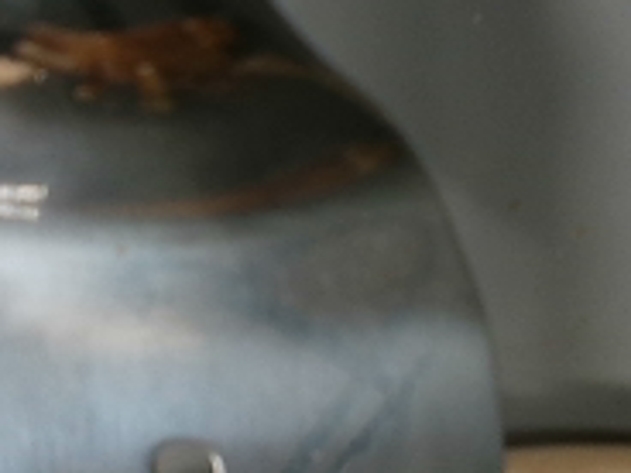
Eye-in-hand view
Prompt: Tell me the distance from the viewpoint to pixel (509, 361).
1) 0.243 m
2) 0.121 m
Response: 2

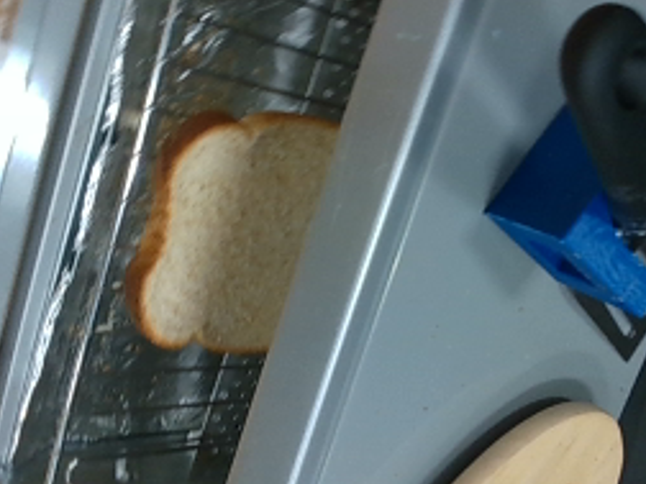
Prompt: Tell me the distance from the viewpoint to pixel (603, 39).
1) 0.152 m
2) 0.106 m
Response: 1

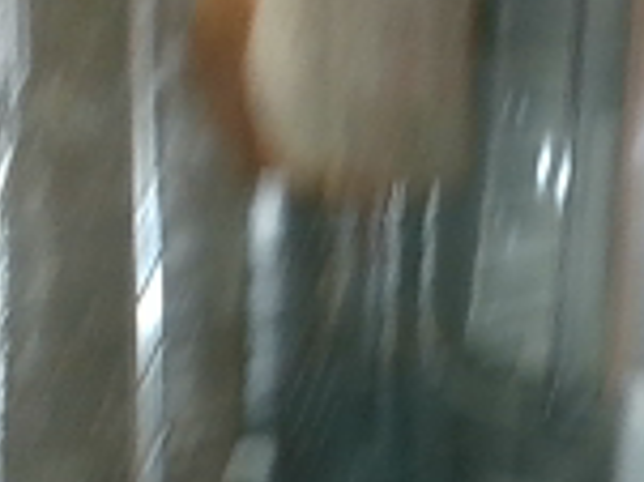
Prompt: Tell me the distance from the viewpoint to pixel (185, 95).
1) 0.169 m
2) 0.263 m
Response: 2

